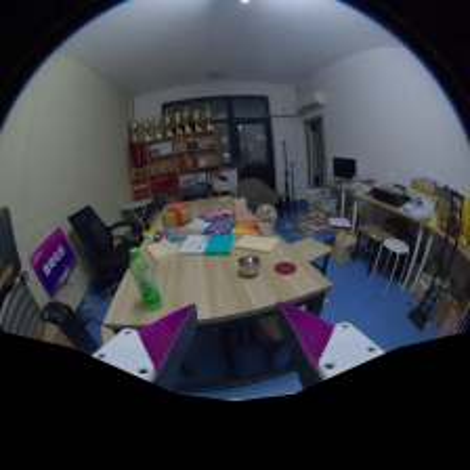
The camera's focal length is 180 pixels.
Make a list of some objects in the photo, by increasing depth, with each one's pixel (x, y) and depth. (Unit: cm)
green plastic bottle: [139, 267]; 45.2 cm
metal bowl: [248, 265]; 64.1 cm
red round coaster: [282, 267]; 70.6 cm
teal book: [217, 246]; 89.4 cm
potted flower: [267, 215]; 95.4 cm
gift box: [175, 217]; 117.7 cm
black office chair: [110, 263]; 135.1 cm
black office chair: [194, 191]; 264.2 cm
gold trophy: [133, 129]; 273.9 cm
wooden bookshelf: [160, 166]; 319.8 cm

